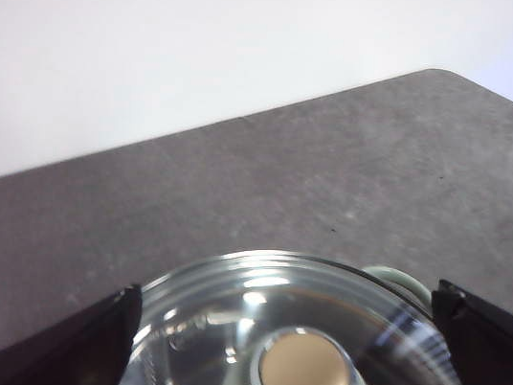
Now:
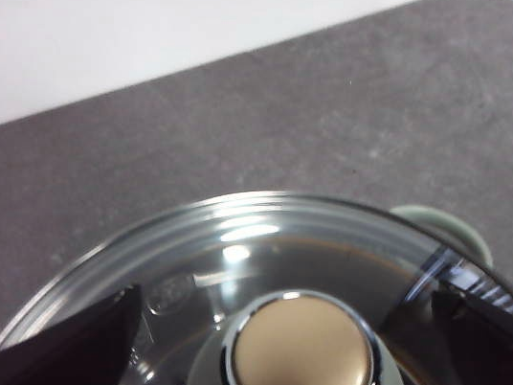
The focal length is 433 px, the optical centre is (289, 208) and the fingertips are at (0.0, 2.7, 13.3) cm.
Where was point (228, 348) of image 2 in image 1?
[255, 362]
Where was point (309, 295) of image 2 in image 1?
[310, 331]
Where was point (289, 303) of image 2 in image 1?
[298, 335]
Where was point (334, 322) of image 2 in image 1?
[327, 351]
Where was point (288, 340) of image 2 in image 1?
[297, 360]
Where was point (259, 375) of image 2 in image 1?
[277, 381]
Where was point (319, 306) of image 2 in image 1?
[317, 339]
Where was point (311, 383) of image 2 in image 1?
out of view
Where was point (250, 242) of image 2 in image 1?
[255, 291]
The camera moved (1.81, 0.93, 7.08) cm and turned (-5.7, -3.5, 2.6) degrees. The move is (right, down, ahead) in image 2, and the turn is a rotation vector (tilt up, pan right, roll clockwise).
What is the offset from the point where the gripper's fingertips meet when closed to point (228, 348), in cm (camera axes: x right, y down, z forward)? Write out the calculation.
Same point in image 1: (255, 362)
Lens distortion: small
Without the rotation = (255, 362) rotated by (5.7, 3.5, -2.6) degrees = (288, 315)
Shift in x = 288 − 228 = 60 px
Pixels from centre = 288 − 289 = -1 px
Depth = (focal length × move right − pixels from centre × move ahead) ÷ shift = (433 × 1.81 − (-1) × 7.08) ÷ 60 = (783.73 − (-7.08)) ÷ 60 = 790.81 ÷ 60 = 13.2 cm
Right of the camera = (x − centre x) × depth ÷ focal length = (228 − 289) × 13.2 ÷ 433 = -1.9 cm
Down from the camera = (y − centre y) × depth ÷ focal length = (348 − 208) × 13.2 ÷ 433 = 4.3 cm
Offset = (right, down, depth) − fingertips = (-1.9, 4.3, 13.2) − (0.0, 2.7, 13.3) = (-1.9, 1.6, -0.1) cm
Between the fingers? maybe
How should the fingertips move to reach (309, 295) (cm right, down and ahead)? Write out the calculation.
Same point in image 1: (310, 331)
Lens distortion: small
Without the rotation = (310, 331) rotated by (5.7, 3.5, -2.6) degrees = (340, 284)
Shift in x = 340 − 309 = 31 px
Pixels from centre = 340 − 289 = 51 px
Depth = (focal length × move right − pixels from centre × move ahead) ÷ shift = (433 × 1.81 − 51 × 7.08) ÷ 31 = (783.73 − 361.08) ÷ 31 = 422.65 ÷ 31 = 13.6 cm
Right of the camera = (x − centre x) × depth ÷ focal length = (309 − 289) × 13.6 ÷ 433 = 0.6 cm
Down from the camera = (y − centre y) × depth ÷ focal length = (295 − 208) × 13.6 ÷ 433 = 2.7 cm
Offset = (right, down, depth) − fingertips = (0.6, 2.7, 13.6) − (0.0, 2.7, 13.3) = (0.6, 0.0, 0.3) cm
Between the fingers? yes
